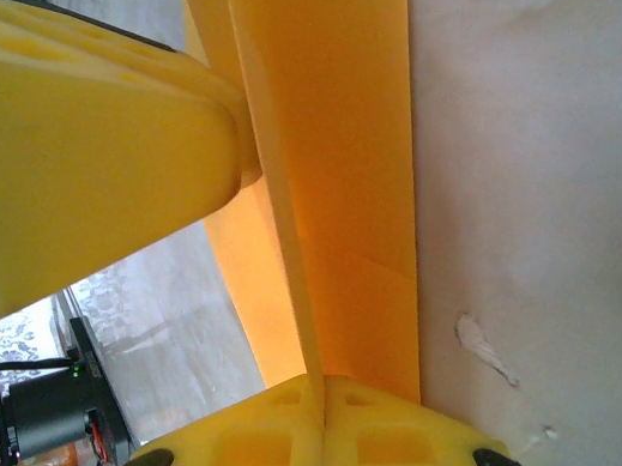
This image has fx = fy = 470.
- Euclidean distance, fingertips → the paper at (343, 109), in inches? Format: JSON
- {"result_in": 2.2}
